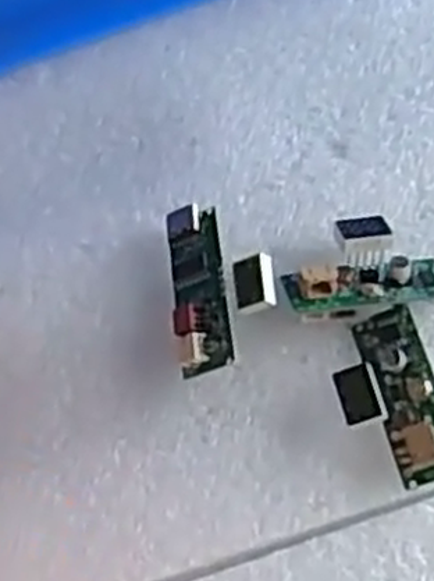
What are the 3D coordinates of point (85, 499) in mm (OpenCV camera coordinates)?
(-28, 44, 216)

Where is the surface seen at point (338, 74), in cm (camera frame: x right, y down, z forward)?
(3.3, -5.8, 26.5)

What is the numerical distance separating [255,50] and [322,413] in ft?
0.328

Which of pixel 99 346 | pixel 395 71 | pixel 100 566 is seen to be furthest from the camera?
pixel 395 71

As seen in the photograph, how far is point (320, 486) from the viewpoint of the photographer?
0.218 metres

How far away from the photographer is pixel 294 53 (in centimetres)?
26.5

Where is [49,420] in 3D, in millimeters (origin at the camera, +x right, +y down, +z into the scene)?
(-37, 28, 222)

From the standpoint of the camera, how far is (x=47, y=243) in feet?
0.780

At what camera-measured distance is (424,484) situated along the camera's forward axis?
0.218m

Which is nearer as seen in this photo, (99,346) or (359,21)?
(99,346)

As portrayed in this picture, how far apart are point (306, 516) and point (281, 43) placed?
124mm

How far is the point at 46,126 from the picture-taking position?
253 millimetres

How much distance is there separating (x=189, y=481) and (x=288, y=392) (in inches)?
1.17

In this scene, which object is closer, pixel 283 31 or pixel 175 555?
pixel 175 555

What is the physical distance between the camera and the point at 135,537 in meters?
0.212

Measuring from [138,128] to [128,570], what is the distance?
10.8 cm

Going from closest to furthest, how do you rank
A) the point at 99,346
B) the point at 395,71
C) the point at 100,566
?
the point at 100,566
the point at 99,346
the point at 395,71

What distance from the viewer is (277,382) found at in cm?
22.8

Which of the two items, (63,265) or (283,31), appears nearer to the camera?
(63,265)

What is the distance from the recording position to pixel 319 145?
10.06 inches

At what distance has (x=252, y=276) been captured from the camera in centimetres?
23.0

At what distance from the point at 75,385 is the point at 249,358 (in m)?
0.039

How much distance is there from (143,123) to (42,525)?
10.2 cm
